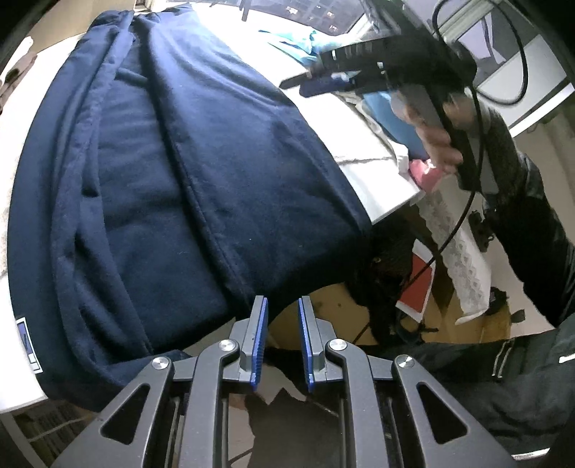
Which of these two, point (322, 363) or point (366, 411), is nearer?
point (366, 411)

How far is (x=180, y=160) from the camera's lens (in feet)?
0.463

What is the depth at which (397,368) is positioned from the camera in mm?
62

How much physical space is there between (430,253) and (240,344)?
2.905 ft

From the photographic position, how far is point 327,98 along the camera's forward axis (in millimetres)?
277

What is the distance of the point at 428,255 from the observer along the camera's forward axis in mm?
733

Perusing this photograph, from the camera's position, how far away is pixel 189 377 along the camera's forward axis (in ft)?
0.198

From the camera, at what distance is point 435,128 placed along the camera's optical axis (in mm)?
143

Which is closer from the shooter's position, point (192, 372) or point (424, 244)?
point (192, 372)

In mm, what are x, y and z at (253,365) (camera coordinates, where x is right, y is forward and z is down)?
(-11, 71, 44)

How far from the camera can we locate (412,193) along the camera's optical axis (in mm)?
262

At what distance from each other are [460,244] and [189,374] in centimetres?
112.6

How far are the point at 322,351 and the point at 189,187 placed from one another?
129 mm

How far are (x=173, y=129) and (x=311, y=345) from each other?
0.178 meters

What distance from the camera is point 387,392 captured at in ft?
0.199

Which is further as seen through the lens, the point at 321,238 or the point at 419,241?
the point at 419,241

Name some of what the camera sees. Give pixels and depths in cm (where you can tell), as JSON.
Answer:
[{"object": "long navy garment", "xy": [201, 173]}, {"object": "red sheet", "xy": [417, 288], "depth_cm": 69.1}]

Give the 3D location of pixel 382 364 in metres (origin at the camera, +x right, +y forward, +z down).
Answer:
(0.036, 0.067, 0.045)
